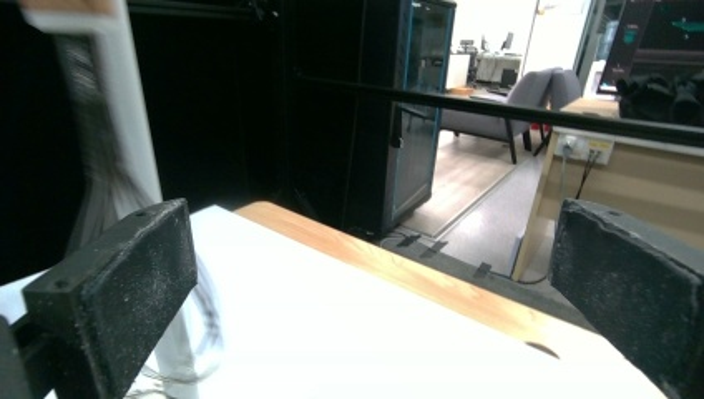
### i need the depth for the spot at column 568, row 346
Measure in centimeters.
41.0 cm or so.

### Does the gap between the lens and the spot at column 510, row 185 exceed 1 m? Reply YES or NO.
YES

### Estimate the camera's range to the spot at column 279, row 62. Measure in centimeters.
About 143.5 cm.

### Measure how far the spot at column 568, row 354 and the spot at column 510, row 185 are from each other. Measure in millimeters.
That's roughly 2471 mm.

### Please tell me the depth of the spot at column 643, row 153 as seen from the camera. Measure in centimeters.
Estimated at 117.3 cm.

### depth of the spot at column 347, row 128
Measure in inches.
It's 59.1 in away.

